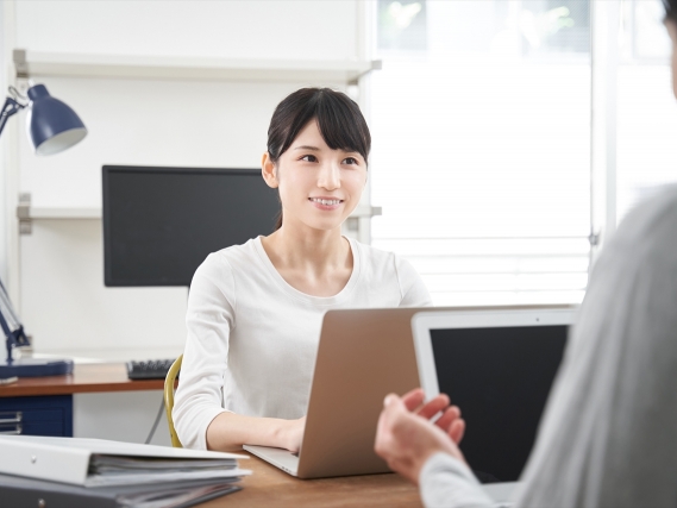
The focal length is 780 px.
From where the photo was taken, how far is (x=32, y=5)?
9.00 feet

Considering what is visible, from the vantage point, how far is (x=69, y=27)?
2.78 meters

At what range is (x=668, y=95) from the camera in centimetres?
348

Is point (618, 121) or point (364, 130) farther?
point (618, 121)

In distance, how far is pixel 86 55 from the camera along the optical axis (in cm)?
259

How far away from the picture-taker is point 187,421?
1400 millimetres

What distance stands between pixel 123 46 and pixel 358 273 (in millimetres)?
1605

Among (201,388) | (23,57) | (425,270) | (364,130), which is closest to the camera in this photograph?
(201,388)

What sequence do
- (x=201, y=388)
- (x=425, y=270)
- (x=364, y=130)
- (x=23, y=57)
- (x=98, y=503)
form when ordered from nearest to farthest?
(x=98, y=503), (x=201, y=388), (x=364, y=130), (x=23, y=57), (x=425, y=270)

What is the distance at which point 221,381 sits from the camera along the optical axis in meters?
1.47

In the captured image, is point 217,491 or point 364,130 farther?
point 364,130

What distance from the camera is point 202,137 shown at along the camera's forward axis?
9.47 ft

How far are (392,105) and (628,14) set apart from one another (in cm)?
116

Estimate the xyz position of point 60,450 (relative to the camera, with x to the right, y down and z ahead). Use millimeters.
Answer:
(-324, 228, 906)

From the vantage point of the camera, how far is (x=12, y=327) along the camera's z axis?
2559 mm

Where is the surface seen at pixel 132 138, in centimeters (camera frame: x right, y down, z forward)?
(-75, -42, 283)

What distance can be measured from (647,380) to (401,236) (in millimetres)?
2648

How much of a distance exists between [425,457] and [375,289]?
3.29 feet

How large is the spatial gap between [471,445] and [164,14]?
2374 mm

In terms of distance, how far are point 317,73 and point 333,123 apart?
4.11 ft

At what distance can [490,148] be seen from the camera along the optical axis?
3.24 meters

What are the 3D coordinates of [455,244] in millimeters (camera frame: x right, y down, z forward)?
(478, -39, 3208)

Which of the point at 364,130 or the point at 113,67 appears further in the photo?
the point at 113,67
